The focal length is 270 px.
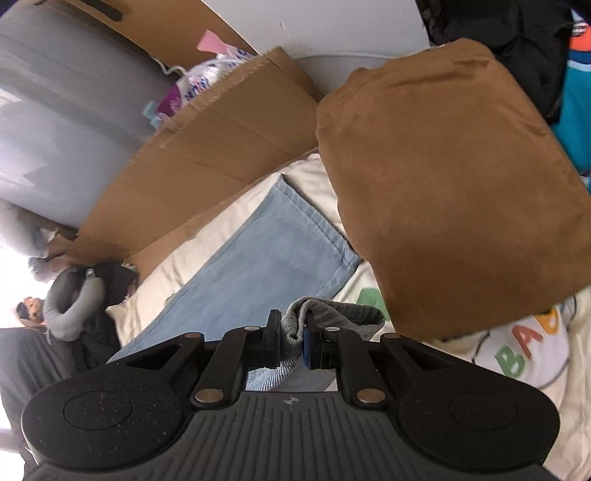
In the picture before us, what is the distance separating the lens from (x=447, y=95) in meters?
0.228

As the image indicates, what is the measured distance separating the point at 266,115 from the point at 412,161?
231 mm

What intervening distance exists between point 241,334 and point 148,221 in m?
0.661

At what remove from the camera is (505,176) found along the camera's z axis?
196 millimetres

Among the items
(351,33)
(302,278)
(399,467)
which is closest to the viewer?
(399,467)

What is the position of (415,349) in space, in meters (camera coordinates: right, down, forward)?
(0.037, 0.030, 0.075)

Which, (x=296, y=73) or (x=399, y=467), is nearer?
(x=399, y=467)

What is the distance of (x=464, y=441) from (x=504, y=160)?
10.37 inches

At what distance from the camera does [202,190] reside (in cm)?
54.2

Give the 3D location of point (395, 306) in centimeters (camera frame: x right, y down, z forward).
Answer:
(10.3, 5.6, 26.5)

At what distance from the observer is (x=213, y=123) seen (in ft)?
1.166

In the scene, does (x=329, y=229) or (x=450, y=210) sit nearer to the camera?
(x=450, y=210)

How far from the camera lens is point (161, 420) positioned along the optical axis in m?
0.045

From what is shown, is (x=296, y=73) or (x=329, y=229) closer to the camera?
(x=296, y=73)

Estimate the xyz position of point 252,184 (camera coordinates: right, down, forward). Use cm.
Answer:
(-8.6, -13.6, 53.7)

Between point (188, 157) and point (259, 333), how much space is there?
0.414m

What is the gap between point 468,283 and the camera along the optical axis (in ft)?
0.719

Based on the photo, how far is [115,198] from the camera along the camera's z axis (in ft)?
1.733

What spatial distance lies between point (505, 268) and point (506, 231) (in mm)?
33

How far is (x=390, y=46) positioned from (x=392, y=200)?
245 millimetres

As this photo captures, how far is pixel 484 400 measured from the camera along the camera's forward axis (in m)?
0.047

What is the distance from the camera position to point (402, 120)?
247 millimetres

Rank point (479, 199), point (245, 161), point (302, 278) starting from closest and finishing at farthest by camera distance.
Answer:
point (479, 199) → point (302, 278) → point (245, 161)
